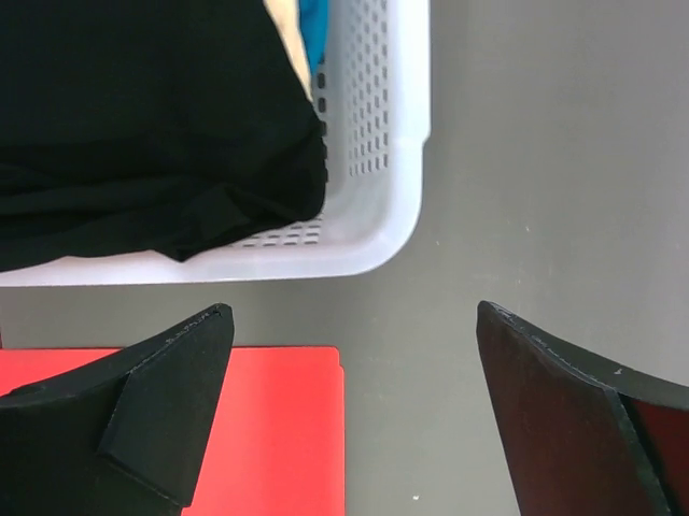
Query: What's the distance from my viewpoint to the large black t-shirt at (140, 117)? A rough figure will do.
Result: It's roughly 0.22 m from the lens.
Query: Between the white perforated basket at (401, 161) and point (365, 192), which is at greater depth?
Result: Point (365, 192), it's more distant.
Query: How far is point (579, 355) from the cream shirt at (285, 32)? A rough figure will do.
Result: It comes to 0.19 m.
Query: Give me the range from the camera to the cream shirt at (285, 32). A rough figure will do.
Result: Around 0.21 m.
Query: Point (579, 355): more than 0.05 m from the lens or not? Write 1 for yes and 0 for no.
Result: 1
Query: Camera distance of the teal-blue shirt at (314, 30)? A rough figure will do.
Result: About 0.24 m from the camera.
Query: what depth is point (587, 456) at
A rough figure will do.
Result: The depth is 0.08 m.
